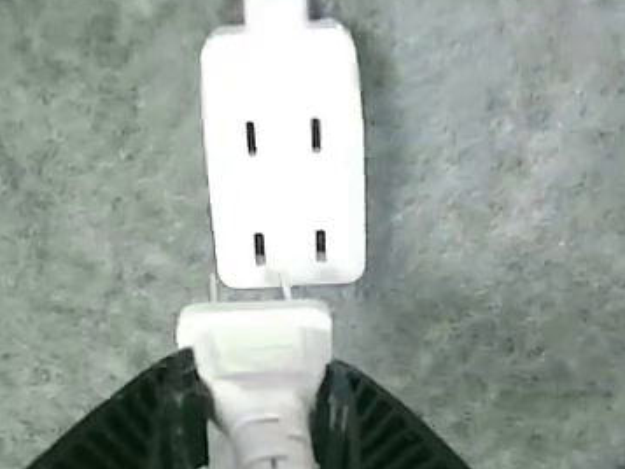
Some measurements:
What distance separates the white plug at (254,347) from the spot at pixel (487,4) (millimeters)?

My estimate is 82 mm.

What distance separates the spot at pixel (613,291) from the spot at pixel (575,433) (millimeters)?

My estimate is 40 mm.

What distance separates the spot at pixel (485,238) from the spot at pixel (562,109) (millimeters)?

My estimate is 32 mm.

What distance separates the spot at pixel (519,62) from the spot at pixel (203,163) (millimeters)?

My estimate is 68 mm.

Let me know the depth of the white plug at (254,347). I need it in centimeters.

Estimated at 12.6 cm.

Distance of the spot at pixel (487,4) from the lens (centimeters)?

Maybe 15.6 cm.

